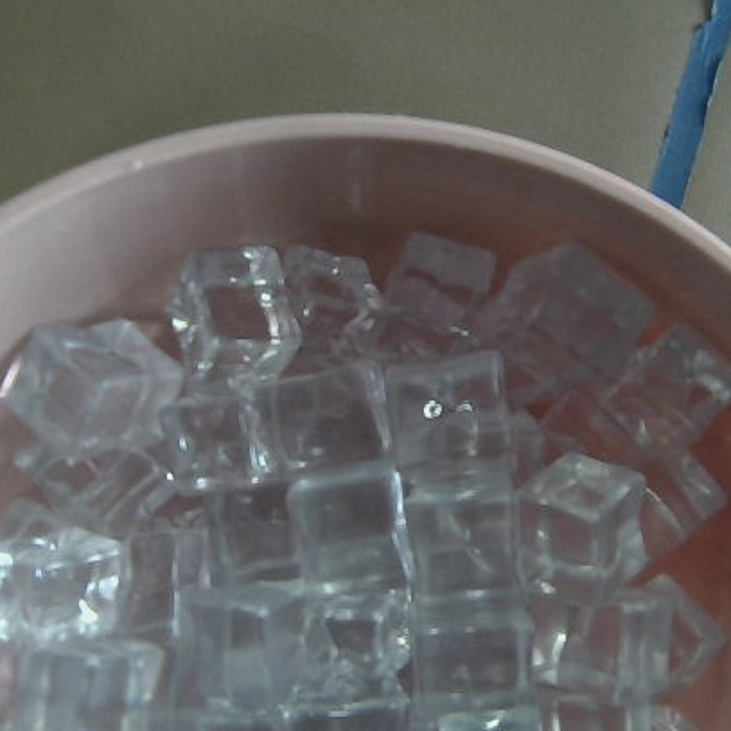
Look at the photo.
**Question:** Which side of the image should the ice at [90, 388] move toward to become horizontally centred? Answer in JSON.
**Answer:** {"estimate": "right"}

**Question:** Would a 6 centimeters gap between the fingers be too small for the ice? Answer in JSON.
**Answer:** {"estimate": false}

